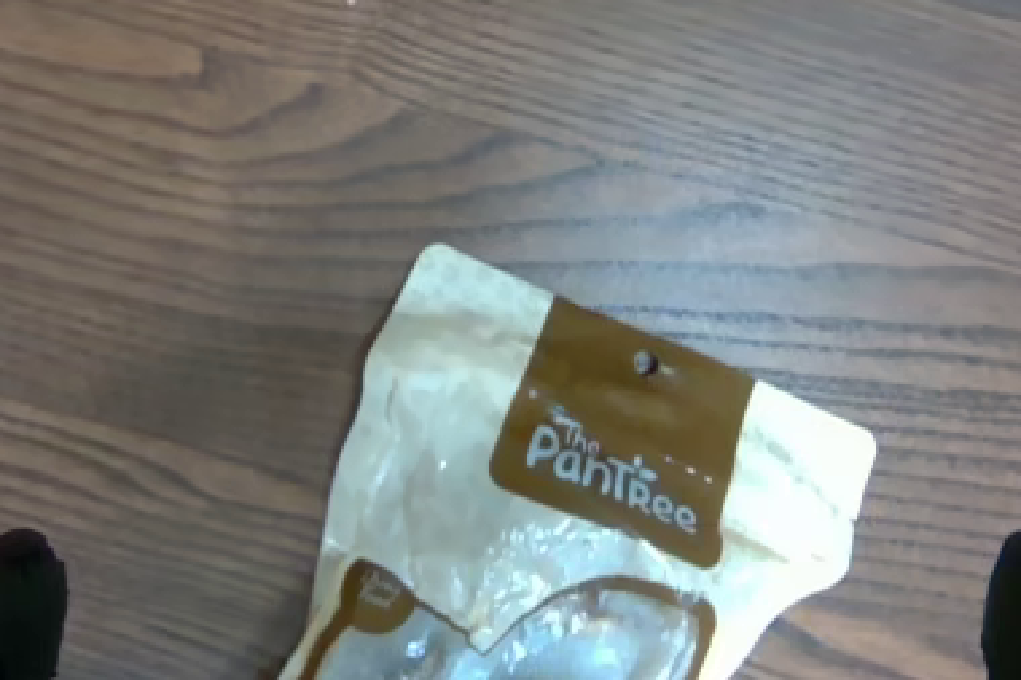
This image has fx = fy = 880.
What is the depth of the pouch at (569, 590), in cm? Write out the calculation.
Actual size ≈ 13.6 cm
Edge pixels: (329, 499), (746, 658)
Apparent size = √((746 - 329)² + (658 - 499)²) = 446 px
Depth = focal length · actual size / apparent size = 880 · 13.6 / 446 = 26.8 cm
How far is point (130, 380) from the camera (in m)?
0.276
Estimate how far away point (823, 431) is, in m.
0.278
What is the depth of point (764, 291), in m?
0.284
